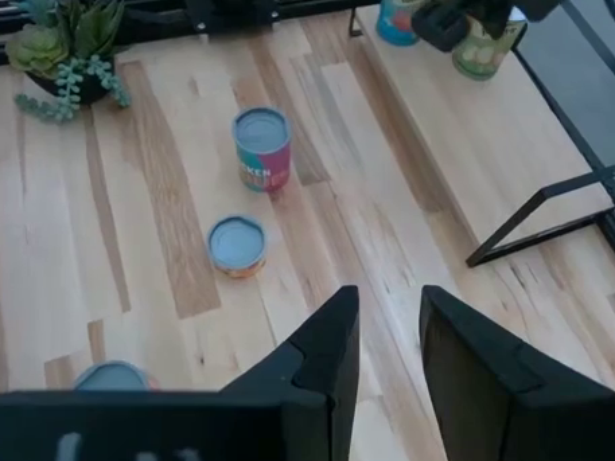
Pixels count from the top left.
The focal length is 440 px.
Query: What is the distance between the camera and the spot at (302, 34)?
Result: Approximately 0.668 m.
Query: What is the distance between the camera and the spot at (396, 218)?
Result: Approximately 0.542 m.
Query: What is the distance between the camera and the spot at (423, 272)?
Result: Approximately 0.514 m.
